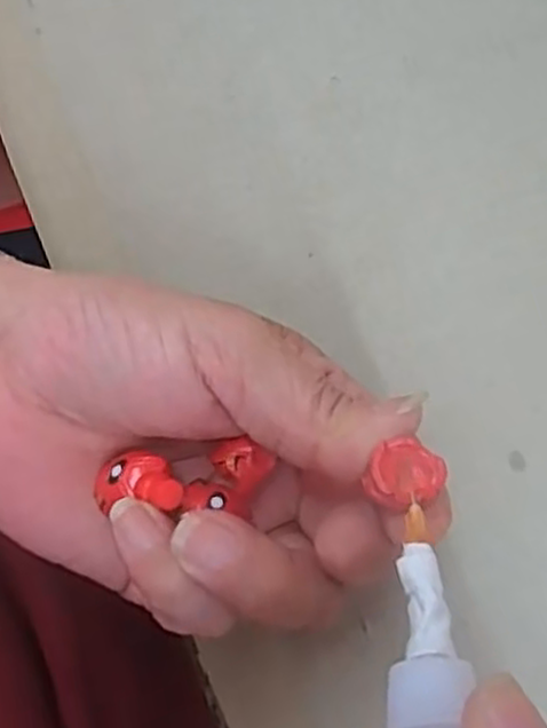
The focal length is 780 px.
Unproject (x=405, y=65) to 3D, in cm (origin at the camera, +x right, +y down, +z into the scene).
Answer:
(4.6, -10.4, 25.7)

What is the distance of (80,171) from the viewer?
0.270 meters

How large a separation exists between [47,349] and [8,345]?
12 mm

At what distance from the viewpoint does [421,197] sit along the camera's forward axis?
0.852 feet

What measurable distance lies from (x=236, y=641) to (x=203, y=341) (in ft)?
0.399

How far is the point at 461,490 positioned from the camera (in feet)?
0.833

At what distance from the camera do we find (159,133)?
265mm

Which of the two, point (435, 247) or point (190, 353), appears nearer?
point (190, 353)

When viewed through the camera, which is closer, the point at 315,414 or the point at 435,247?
the point at 315,414

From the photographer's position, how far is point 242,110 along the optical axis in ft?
0.862

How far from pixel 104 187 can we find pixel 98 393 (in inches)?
4.06

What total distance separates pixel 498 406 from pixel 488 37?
5.05 inches

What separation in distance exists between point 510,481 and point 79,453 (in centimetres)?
13.3

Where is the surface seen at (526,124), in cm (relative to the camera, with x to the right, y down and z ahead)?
(8.8, -8.4, 25.7)

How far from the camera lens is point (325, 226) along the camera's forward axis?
261mm

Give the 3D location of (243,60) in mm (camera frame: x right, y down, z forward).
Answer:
(-11, -106, 263)

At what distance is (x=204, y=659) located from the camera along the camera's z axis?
26.9 cm

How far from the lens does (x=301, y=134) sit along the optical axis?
26.2 centimetres

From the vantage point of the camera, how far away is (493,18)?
257mm

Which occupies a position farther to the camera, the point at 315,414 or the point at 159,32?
the point at 159,32

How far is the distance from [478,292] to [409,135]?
5.9cm
